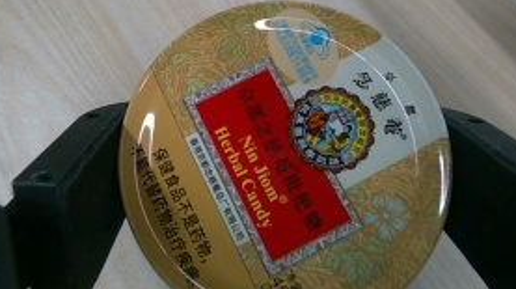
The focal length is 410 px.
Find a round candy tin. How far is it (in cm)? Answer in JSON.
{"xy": [284, 155], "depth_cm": 7.8}
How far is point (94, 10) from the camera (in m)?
0.147
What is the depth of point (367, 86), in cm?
8.0
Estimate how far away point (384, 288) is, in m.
0.072
